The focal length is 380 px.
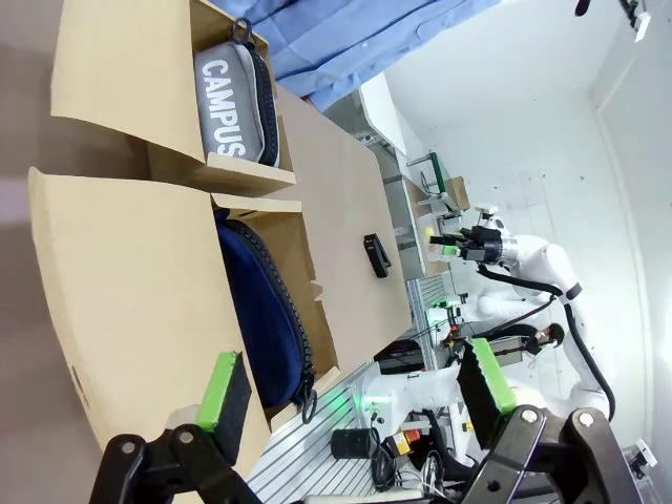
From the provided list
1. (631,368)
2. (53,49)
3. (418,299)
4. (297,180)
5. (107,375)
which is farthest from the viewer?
(631,368)

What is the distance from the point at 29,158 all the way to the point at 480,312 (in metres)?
2.265

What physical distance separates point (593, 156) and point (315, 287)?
141.41 inches

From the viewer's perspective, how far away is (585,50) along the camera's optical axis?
7.575 ft

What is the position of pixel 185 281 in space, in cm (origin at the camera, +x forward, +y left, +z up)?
(28.0, 11.7, -1.9)

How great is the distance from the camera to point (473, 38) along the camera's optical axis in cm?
227.1

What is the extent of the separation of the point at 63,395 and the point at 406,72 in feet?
9.686

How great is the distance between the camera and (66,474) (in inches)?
8.58

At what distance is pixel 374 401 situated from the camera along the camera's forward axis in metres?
1.016

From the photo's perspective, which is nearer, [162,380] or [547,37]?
[162,380]

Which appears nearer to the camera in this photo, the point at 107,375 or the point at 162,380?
the point at 107,375

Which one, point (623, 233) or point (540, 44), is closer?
point (540, 44)

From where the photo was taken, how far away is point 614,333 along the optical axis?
283.3cm

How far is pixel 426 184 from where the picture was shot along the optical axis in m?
2.720

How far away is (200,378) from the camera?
0.261 m

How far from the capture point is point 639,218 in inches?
104.88

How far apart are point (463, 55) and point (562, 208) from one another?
1.679 meters

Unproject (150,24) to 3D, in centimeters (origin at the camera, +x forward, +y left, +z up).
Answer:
(28.0, 17.3, 21.8)

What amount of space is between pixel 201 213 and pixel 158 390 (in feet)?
0.545

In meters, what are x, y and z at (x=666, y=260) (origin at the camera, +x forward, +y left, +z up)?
(2.374, -2.829, -0.028)

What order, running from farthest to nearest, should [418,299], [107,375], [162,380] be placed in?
[418,299], [162,380], [107,375]

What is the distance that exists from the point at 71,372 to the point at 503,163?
3723 mm

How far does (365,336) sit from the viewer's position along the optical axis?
0.839 meters
